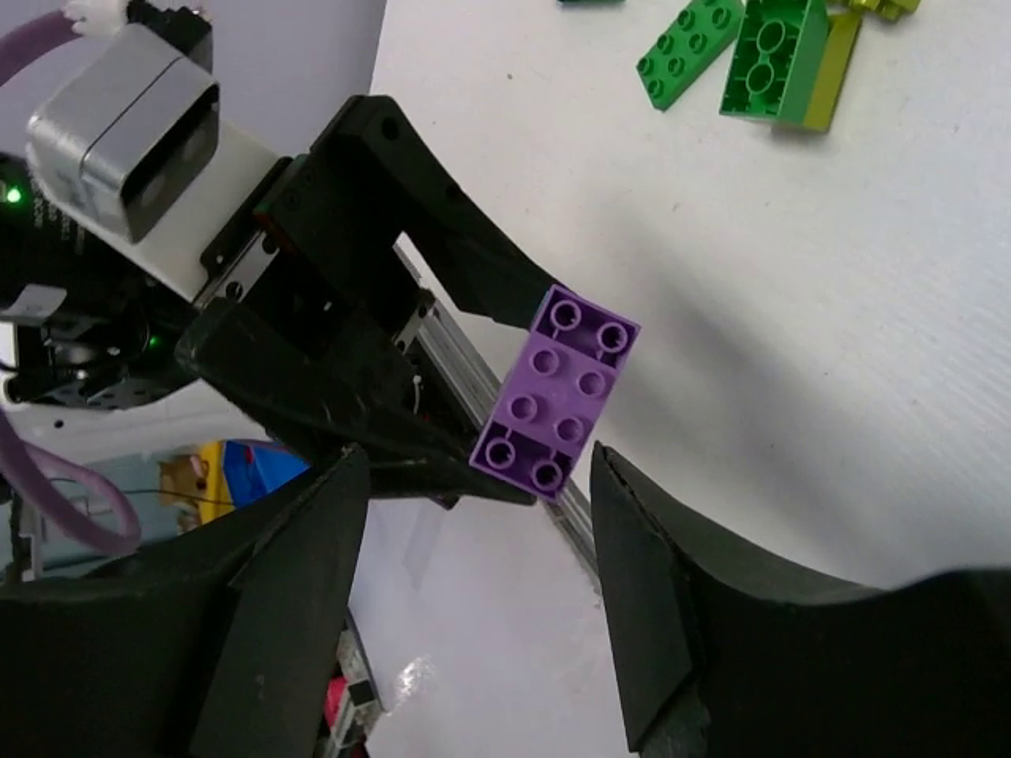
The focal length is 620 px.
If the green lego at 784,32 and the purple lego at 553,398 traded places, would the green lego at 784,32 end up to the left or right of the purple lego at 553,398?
Left.
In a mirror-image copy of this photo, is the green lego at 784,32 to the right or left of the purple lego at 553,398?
Left.
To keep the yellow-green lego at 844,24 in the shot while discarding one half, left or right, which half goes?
Left.
